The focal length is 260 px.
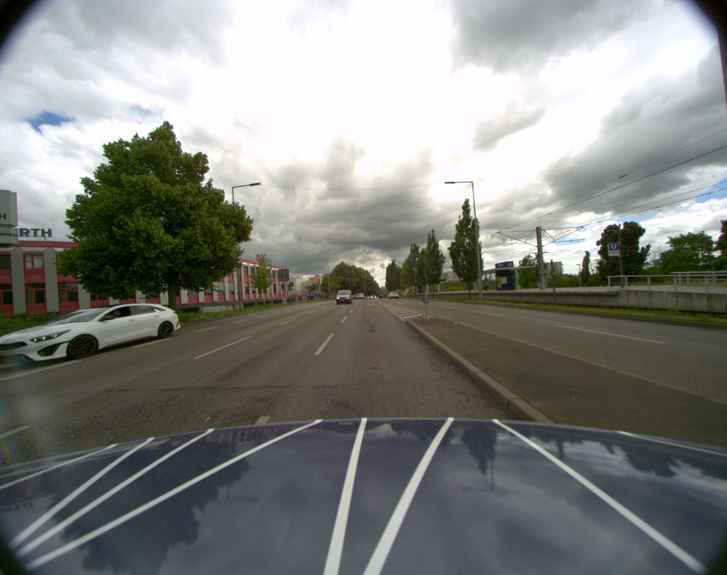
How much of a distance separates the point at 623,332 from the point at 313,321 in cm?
1253

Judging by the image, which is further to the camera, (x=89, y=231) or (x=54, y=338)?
(x=89, y=231)

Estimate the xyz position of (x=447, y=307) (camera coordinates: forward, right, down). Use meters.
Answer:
(20.32, 6.59, 1.34)

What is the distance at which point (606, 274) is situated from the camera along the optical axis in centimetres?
4115

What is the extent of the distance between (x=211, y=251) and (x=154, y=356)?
9.27 meters

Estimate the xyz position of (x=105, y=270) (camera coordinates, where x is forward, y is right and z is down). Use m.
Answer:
(13.21, -13.44, -1.03)

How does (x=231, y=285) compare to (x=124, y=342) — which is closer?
(x=124, y=342)

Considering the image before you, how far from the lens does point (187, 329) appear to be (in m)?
13.8

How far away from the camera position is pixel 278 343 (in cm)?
841

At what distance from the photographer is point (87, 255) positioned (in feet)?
40.9

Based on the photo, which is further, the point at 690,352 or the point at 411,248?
the point at 411,248

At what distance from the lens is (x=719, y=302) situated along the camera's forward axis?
40.0 ft

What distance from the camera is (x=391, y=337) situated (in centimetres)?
879

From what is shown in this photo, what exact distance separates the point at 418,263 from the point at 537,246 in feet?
60.0

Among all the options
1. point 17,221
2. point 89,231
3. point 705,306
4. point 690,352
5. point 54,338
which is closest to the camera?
point 690,352

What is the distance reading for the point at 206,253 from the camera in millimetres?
14337

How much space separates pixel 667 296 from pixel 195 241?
2656 cm

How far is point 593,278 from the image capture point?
5457 cm

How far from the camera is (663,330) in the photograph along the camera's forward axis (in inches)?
323

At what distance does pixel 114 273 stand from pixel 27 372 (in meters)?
8.49

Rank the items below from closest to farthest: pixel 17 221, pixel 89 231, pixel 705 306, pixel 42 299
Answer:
pixel 705 306, pixel 89 231, pixel 17 221, pixel 42 299

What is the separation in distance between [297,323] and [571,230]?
30.1 meters

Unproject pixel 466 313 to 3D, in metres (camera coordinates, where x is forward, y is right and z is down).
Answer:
(15.11, 6.02, 1.38)
